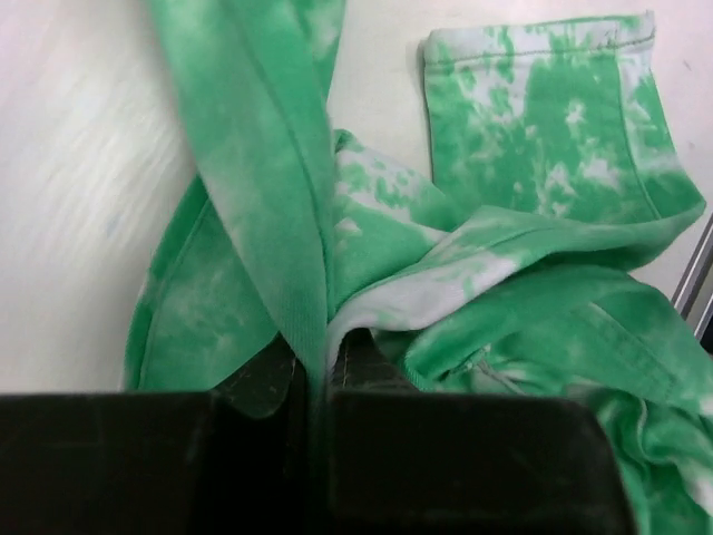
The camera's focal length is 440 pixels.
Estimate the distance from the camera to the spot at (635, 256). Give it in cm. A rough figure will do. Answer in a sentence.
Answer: It's about 19 cm away.
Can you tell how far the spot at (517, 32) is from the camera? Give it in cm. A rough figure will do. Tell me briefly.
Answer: About 22 cm from the camera.
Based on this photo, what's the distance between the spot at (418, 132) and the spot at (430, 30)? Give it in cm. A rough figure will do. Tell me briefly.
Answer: approx 5 cm
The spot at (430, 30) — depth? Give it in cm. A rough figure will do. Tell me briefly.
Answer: About 21 cm from the camera.
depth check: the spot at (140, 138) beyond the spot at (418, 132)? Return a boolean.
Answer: false
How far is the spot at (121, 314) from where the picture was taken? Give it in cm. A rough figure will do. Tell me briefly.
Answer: Around 18 cm.
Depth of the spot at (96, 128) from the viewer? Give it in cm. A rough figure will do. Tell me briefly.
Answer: Maybe 17 cm.
